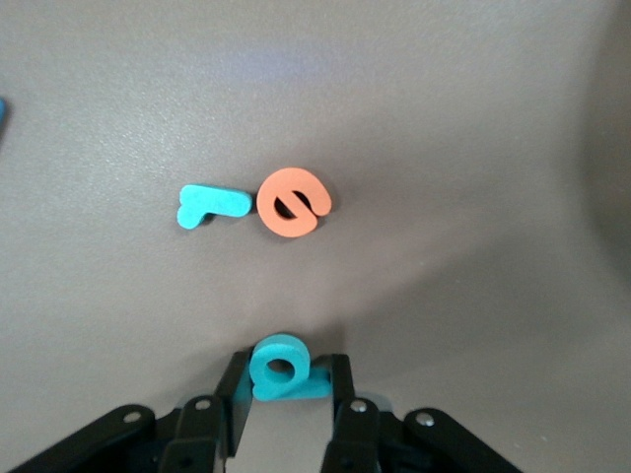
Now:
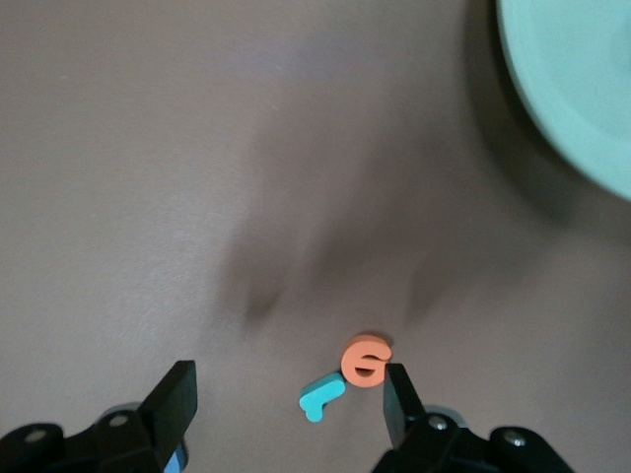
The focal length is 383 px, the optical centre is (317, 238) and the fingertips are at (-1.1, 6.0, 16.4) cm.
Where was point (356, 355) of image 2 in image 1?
[286, 183]
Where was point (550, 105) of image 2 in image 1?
out of view
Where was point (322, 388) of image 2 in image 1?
[219, 193]
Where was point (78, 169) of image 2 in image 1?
out of view
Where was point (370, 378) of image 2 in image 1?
[286, 223]
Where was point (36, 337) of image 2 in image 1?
out of view
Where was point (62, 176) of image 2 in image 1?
out of view
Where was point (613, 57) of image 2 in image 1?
out of view
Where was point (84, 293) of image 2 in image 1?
out of view
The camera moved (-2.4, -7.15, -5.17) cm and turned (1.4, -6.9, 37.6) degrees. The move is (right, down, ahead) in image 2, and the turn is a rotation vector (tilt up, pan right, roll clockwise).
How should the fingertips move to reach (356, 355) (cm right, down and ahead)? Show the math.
Same point in image 1: (286, 183)
Lens distortion: small
Without the rotation = (286, 183) rotated by (-1.4, 6.9, -37.6) degrees = (305, 208)
Parallax in y = 208 - 355 = -147 px
Pixels from centre = 208 - 238 = -30 px
Depth = (focal length × move down - pixels from centre × move ahead) / parallax = (383 × (-7.15) - (-30) × (-5.17)) / (-147) = (-2738.45 - 155.1) / (-147) = -2893.55 / (-147) = 19.7 cm
Right of the camera = (x - centre x) × depth / focal length = (356 - 317) × 19.7 / 383 = 2.0 cm
Down from the camera = (y - centre y) × depth / focal length = (355 - 238) × 19.7 / 383 = 6.0 cm
Offset = (right, down, depth) - fingertips = (2.0, 6.0, 19.7) - (-1.1, 6.0, 16.4) = (3.1, 0.0, 3.3) cm
Would the fingertips close on that exact spot? no
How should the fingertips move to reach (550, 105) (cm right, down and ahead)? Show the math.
Same point in image 1: out of view, so can't triangulate
Estimated depth ≈ 16.3 cm
Right of the camera = (x - centre x) × depth / focal length = (550 - 317) × 16.3 / 383 = 9.9 cm
Down from the camera = (y - centre y) × depth / focal length = (105 - 238) × 16.3 / 383 = -5.7 cm
Offset = (right, down, depth) - fingertips = (9.9, -5.7, 16.3) - (-1.1, 6.0, 16.4) = (11.0, -11.7, -0.1) cm
Would the fingertips close on that exact spot? no
